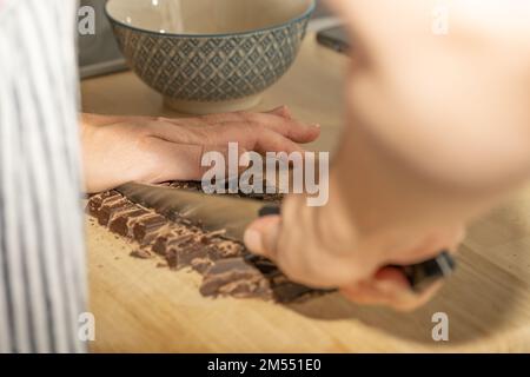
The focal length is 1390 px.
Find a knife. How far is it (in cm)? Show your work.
Position in the image: (244, 216)
Endpoints: (119, 187), (449, 275)
Apparent size = √((449 - 119)² + (275 - 187)²) = 342 px
Real size ≈ 26.4 cm
Distance = focal length × real size / apparent size = 1390 × 26.4 / 342 = 107.3 cm
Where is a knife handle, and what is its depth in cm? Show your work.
Position in the image: (410, 271)
Endpoints: (259, 210), (448, 276)
Apparent size = √((448 - 259)² + (276 - 210)²) = 200 px
Real size ≈ 12.8 cm
Distance = focal length × real size / apparent size = 1390 × 12.8 / 200 = 89.0 cm
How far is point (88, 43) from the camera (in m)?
1.452
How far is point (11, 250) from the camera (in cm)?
87.4
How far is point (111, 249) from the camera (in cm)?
108.8
